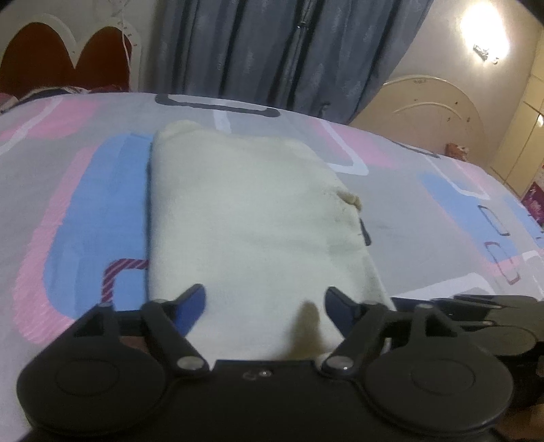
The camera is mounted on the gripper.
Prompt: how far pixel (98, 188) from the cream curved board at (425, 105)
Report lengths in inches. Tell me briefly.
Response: Around 77.2 inches, point to point.

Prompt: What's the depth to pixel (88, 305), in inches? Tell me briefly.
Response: The depth is 5.3 inches.

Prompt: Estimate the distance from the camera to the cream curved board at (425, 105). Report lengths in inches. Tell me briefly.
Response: Looks like 54.9 inches.

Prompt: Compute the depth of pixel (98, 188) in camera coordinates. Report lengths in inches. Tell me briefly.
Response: Roughly 8.1 inches from the viewpoint.

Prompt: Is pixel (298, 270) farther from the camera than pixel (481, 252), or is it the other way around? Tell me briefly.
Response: Pixel (481, 252) is further away.

